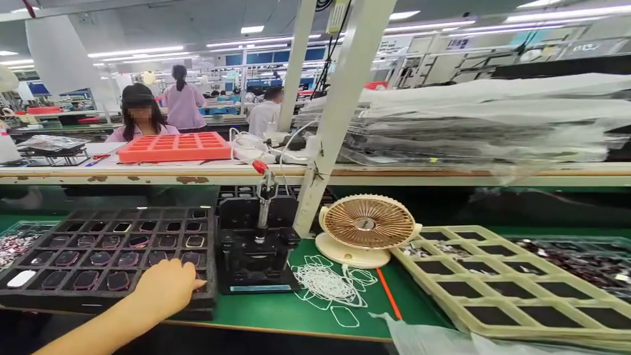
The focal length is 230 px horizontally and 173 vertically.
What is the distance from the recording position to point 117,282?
28.7 cm

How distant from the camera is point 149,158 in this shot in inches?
20.11

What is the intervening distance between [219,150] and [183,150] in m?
0.100

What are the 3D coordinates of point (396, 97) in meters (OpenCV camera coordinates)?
(0.108, -0.163, 0.489)

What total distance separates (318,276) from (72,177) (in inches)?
27.53

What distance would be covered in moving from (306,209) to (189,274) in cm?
36.1

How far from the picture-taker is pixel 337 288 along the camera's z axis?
1.674 feet

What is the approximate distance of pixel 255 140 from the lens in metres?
0.744

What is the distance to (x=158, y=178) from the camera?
486 millimetres

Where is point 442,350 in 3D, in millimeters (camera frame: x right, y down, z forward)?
(184, 355, 448)

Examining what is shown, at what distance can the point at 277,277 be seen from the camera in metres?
0.476

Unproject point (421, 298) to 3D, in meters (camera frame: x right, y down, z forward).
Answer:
(0.194, 0.318, 0.570)

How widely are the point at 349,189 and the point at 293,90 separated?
1.579ft

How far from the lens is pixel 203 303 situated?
32.6 cm

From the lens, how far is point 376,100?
1.598 ft

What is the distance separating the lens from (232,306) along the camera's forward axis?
0.385 metres

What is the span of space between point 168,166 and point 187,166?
0.054m
